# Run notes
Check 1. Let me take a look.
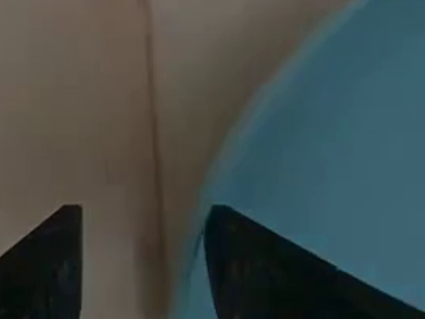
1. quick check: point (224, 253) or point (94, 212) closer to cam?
Point (224, 253)
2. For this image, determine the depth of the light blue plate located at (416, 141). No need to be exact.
14 cm
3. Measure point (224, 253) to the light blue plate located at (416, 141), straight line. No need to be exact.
7 cm
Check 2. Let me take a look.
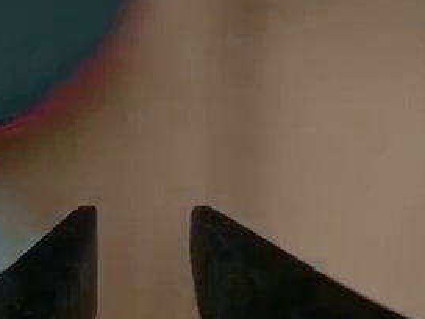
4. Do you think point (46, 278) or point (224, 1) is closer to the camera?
Point (46, 278)
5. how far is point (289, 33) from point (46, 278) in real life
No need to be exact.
24 cm
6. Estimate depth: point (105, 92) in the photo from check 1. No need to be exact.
11 cm
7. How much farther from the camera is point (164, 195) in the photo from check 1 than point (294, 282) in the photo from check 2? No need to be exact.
5 cm
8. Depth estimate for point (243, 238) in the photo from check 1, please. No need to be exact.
9 cm
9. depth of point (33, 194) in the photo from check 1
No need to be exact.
11 cm
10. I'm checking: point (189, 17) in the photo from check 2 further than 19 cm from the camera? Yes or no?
Yes
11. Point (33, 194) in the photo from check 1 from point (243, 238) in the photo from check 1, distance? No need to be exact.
5 cm
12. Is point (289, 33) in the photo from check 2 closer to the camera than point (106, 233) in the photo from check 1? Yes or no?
No
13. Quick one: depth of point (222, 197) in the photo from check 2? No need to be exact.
26 cm
